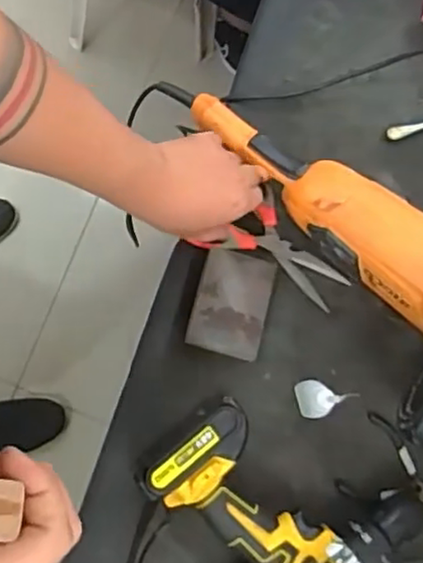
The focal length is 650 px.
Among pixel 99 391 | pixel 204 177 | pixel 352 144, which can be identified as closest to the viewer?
pixel 204 177

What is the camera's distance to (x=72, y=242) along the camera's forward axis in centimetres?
143.4

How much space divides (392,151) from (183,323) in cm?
30.8

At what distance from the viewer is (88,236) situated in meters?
1.440

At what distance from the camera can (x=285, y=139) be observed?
737mm

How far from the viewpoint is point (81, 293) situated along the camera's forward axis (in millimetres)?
1424

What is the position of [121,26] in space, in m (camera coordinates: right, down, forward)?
(-0.226, -0.646, 1.555)

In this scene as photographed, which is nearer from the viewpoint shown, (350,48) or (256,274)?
(256,274)

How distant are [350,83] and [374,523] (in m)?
0.454

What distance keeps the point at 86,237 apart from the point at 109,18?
57.6cm

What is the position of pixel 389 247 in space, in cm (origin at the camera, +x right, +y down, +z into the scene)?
(15.7, -3.4, 61.1)

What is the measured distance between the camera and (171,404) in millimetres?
662

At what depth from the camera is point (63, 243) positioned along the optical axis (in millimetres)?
1429

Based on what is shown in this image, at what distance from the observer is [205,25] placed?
1482 millimetres

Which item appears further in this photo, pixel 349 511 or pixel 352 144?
pixel 352 144

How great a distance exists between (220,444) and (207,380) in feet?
0.273

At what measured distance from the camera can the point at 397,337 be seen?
69.5 centimetres

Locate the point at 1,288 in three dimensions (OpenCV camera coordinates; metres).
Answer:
(-0.460, 0.012, 1.386)

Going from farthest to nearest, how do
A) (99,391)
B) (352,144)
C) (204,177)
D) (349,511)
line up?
(99,391) → (352,144) → (349,511) → (204,177)

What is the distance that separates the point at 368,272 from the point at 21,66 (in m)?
0.377

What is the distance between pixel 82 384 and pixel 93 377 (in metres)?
0.026

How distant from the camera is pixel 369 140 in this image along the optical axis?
2.453 feet
